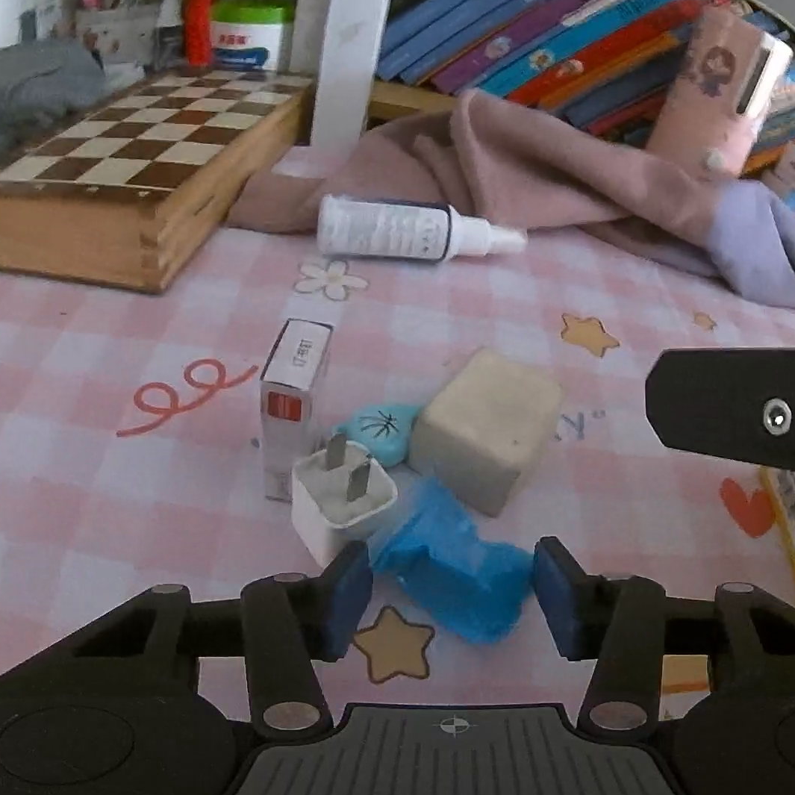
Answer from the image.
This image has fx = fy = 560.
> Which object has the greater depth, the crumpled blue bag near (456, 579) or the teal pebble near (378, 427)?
The teal pebble is more distant.
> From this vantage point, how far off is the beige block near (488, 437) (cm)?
Depth: 19.4cm.
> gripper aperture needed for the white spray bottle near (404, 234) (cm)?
That'd be about 3.2cm.
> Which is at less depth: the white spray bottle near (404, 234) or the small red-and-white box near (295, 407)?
The closer one is the small red-and-white box.
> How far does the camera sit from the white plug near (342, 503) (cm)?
16.5cm from the camera.
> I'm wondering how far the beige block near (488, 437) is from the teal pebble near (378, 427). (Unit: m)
It comes to 0.042m.
